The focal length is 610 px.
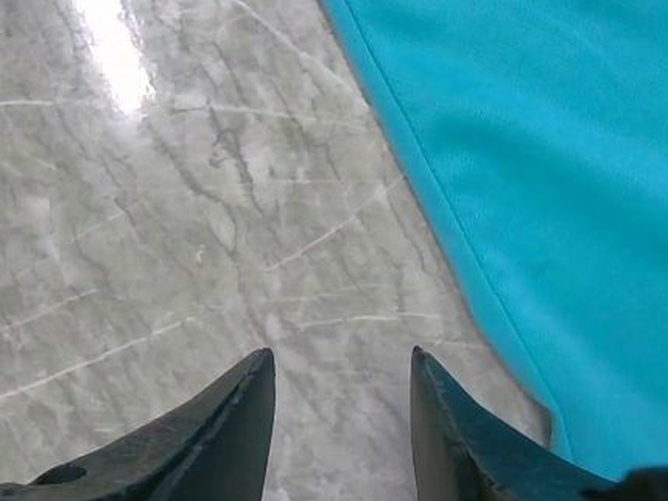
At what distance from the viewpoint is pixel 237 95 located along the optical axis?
21.0 centimetres

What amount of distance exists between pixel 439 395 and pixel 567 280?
121 mm

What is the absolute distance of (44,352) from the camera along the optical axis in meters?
0.222

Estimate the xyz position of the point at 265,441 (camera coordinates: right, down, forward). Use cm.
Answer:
(-1.6, 4.3, 13.7)

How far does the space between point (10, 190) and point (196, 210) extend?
0.065m

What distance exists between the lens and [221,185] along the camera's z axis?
0.213 metres

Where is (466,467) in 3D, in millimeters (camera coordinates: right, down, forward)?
(17, 29, 79)

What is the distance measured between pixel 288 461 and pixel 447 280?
0.292 feet

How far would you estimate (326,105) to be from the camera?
0.685 ft

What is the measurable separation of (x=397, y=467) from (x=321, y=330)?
0.060 m

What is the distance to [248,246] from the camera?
0.215 meters

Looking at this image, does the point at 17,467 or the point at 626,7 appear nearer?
the point at 626,7

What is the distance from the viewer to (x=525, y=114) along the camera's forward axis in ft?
0.675

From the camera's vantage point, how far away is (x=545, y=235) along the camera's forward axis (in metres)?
0.210

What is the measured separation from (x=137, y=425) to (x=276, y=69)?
0.447 ft

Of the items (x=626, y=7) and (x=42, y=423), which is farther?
(x=42, y=423)

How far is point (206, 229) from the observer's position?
0.706ft

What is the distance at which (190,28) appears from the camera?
0.208m

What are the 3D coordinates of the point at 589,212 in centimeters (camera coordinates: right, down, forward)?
(8.8, -1.3, 20.9)

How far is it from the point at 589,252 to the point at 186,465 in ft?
0.565
